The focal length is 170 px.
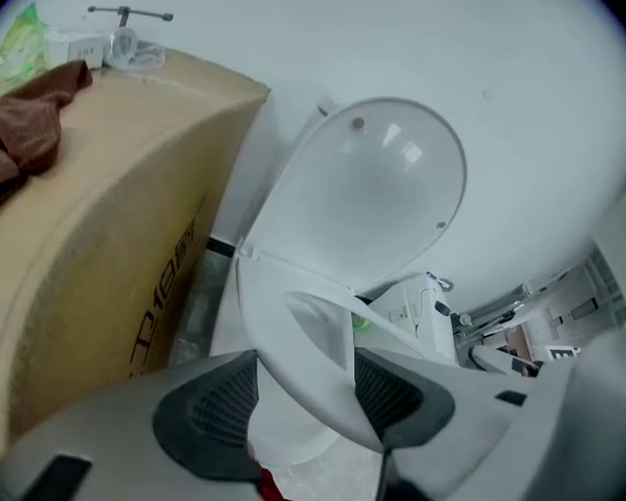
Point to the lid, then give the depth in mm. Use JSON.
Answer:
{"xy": [369, 192], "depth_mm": 277}

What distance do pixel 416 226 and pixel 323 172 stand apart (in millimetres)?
224

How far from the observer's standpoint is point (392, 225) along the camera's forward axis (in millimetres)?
327

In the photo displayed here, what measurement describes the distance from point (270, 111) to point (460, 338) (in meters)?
2.62

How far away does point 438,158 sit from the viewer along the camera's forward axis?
235 millimetres

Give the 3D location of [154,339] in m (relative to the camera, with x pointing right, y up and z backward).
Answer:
(-0.276, -0.150, -0.211)

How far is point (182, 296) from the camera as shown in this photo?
42.4 cm

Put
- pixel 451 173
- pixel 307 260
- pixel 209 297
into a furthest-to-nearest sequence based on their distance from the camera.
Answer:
pixel 209 297 → pixel 307 260 → pixel 451 173

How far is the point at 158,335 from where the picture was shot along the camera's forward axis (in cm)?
23.7

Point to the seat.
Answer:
(312, 344)

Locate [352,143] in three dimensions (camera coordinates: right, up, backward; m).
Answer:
(0.055, 0.149, -0.222)

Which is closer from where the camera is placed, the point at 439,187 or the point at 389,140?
the point at 389,140

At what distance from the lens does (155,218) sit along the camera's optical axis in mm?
132

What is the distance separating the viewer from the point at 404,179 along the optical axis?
0.860 feet

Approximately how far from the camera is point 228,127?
0.716 ft

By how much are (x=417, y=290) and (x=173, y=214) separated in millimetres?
946

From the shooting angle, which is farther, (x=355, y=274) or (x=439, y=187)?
(x=355, y=274)

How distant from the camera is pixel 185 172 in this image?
0.16 metres

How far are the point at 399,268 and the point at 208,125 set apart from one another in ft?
1.53
